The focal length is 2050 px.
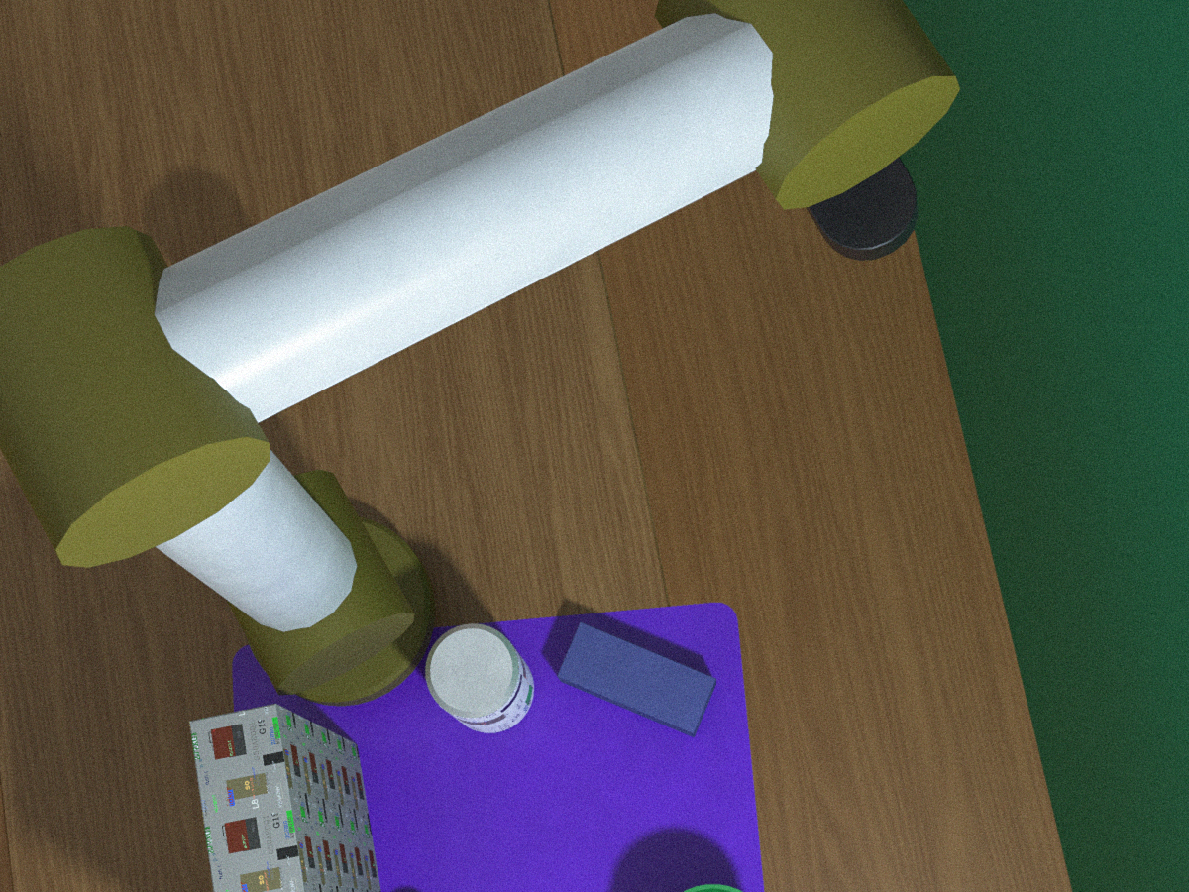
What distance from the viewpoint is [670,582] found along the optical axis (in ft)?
7.427

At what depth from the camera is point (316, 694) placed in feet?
4.994

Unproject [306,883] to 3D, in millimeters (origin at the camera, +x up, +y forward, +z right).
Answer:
(-267, 1252, -176)

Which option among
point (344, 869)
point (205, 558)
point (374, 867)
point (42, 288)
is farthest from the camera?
point (374, 867)

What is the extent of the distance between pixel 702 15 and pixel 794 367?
1.316 m

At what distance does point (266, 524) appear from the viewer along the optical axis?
1131mm

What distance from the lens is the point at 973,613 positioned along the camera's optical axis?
2.235m

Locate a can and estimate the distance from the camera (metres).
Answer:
[480, 678], 1.429 metres

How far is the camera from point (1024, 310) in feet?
5.951

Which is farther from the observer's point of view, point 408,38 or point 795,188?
point 408,38

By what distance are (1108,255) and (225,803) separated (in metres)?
0.729

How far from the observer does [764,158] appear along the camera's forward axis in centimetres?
101.4

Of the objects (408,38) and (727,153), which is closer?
(727,153)

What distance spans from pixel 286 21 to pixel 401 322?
31.63 inches

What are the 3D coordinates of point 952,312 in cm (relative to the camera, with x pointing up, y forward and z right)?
(14.2, 219.0, 38.3)

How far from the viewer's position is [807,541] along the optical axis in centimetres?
226.5

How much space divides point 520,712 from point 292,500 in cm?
39.3

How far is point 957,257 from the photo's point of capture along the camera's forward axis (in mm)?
2093
